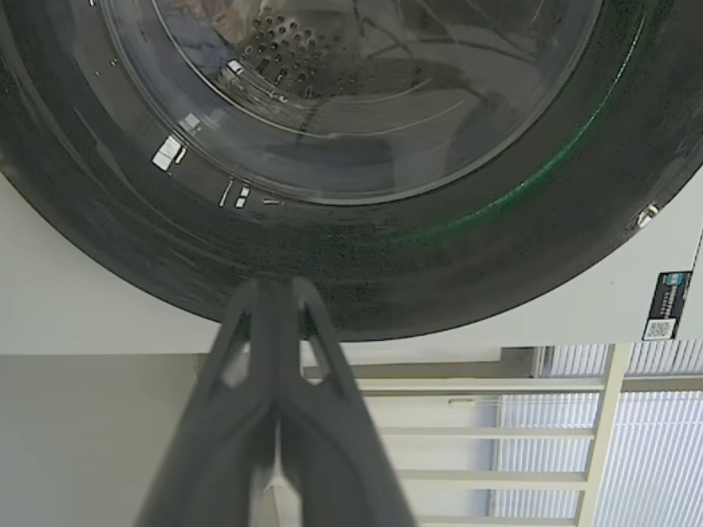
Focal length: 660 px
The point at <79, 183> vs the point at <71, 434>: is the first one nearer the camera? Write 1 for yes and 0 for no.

1

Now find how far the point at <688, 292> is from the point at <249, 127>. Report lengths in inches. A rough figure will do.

13

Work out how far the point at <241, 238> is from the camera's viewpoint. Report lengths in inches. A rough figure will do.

17

